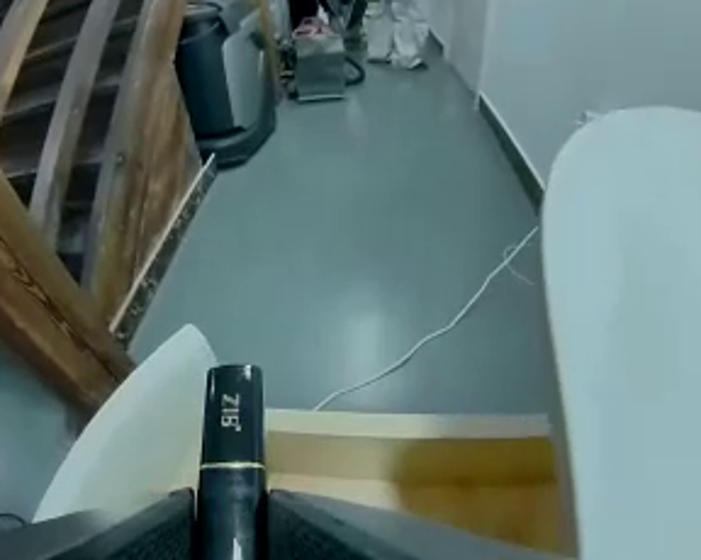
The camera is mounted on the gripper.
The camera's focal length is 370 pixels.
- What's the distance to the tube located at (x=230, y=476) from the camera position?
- Depth: 0.10 meters.
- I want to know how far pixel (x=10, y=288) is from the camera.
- 0.40 meters, roughly.
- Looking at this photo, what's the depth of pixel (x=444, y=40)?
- Pixel (x=444, y=40) sits about 2.85 meters away.
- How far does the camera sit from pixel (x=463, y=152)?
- 1.76 meters or so.
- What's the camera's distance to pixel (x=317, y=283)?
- Looks like 1.16 meters.
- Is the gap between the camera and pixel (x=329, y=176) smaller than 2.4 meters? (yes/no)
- yes
